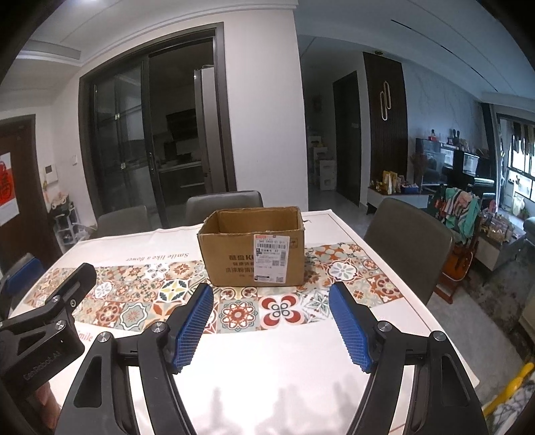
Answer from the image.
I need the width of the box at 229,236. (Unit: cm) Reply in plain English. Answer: The true width of the box at 229,236 is 22.5 centimeters.
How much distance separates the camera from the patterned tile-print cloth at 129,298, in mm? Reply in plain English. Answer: The patterned tile-print cloth at 129,298 is at a depth of 442 millimeters.
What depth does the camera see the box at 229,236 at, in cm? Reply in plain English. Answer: From where the picture was taken, the box at 229,236 is about 41.7 centimeters away.
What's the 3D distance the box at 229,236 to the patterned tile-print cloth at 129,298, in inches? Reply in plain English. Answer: The straight-line distance between the box at 229,236 and the patterned tile-print cloth at 129,298 is 13.6 inches.
